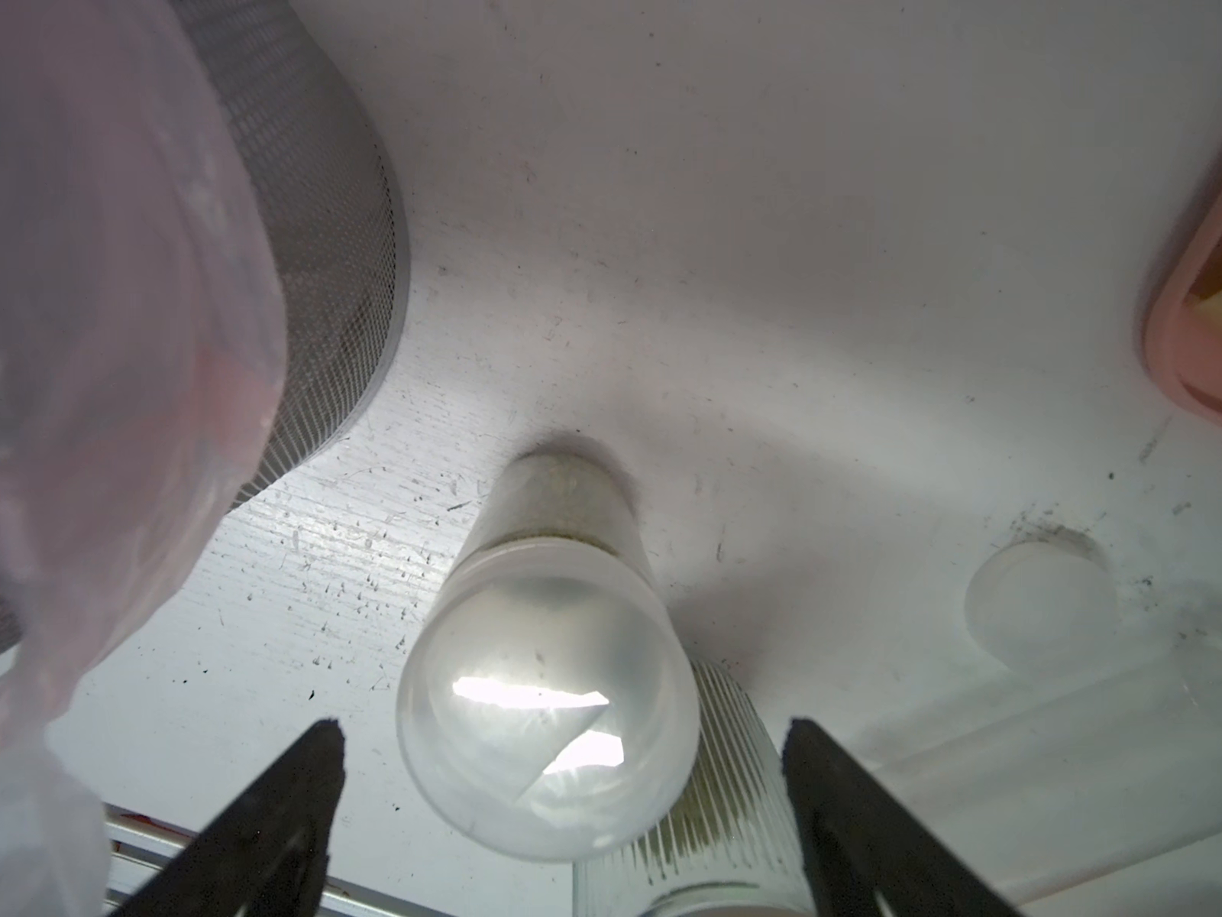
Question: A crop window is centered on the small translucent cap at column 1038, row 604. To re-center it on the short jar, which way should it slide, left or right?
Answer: left

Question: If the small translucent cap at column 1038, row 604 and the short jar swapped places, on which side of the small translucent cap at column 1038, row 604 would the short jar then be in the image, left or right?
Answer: right

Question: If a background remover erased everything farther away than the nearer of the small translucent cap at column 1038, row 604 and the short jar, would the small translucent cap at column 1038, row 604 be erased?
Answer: yes

